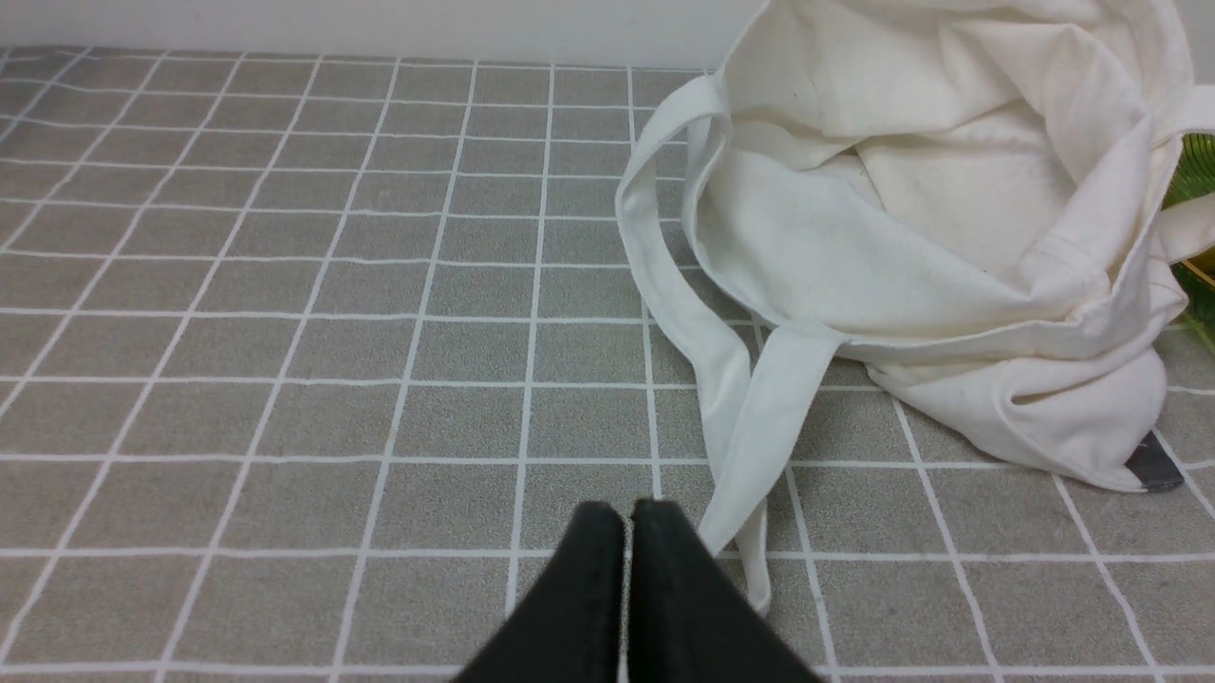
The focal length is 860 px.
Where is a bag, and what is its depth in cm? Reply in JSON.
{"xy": [934, 138], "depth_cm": 42.9}
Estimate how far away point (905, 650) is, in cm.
25.2
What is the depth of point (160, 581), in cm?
25.4
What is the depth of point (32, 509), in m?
0.270
